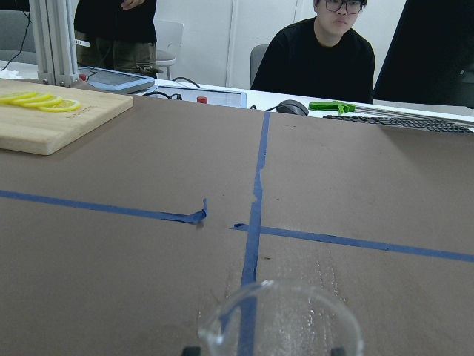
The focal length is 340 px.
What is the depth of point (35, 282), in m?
0.219
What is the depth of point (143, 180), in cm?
35.8
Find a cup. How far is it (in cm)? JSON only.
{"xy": [275, 318], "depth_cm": 21.0}
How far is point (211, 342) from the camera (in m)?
0.193
